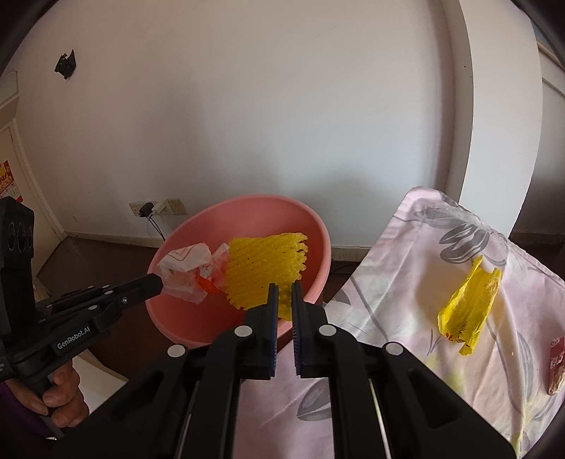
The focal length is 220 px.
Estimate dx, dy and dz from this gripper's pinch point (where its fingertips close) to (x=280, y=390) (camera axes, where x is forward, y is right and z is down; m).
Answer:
(0.010, -0.003, 0.089)

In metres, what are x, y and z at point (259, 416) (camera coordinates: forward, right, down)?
(0.124, -0.019, 0.143)

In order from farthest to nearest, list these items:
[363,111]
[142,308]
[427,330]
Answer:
[142,308] > [363,111] > [427,330]

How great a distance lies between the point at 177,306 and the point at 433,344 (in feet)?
0.940

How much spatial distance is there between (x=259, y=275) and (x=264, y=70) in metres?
0.550

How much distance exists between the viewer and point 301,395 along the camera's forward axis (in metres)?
0.136

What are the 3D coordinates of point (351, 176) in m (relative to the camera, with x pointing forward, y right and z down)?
(0.607, 0.201, -0.167)

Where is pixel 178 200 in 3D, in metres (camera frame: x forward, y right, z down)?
(0.853, -0.455, -0.139)

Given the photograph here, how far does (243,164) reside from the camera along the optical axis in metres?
0.672

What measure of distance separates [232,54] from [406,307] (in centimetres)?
65.5

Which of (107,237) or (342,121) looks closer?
(342,121)

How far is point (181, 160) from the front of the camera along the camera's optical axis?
71.5 cm

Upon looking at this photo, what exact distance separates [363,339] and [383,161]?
528 millimetres

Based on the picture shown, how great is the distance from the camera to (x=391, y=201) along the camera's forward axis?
621 mm

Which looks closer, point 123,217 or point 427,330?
point 427,330

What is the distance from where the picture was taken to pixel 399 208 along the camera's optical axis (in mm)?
264

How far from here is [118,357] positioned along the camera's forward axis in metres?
0.742

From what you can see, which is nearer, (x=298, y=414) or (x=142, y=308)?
(x=298, y=414)

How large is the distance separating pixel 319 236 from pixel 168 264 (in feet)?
0.497

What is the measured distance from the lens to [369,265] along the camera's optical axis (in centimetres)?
21.4

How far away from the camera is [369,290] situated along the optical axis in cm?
19.4

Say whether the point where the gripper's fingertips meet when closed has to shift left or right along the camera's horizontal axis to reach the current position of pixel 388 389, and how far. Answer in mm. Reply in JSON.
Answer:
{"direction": "right", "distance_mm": 33}

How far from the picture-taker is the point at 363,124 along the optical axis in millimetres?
492

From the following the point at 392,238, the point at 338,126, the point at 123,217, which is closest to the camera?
the point at 392,238

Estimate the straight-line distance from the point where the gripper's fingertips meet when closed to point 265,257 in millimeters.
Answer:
26

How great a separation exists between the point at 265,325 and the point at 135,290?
120mm

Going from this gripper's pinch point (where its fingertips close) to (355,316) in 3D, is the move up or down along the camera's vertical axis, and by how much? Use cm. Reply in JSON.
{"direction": "down", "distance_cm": 3.8}
